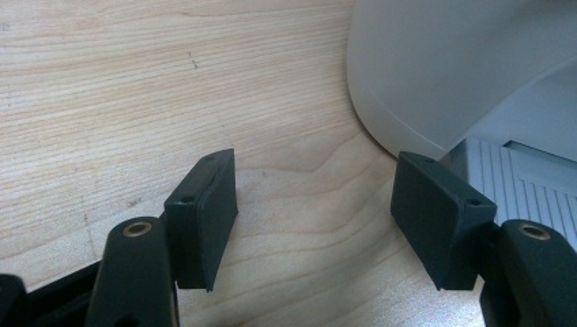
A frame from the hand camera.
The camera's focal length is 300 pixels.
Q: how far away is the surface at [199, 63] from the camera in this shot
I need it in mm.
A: 140 mm, roughly.
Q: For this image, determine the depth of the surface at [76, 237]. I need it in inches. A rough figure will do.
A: Approximately 4 in.
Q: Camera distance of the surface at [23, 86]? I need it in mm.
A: Roughly 122 mm from the viewpoint.
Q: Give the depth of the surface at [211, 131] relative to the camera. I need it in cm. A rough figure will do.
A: Somewhere near 12 cm.
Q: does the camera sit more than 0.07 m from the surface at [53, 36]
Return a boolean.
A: true
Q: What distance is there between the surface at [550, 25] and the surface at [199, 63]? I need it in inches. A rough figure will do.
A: approx 5 in
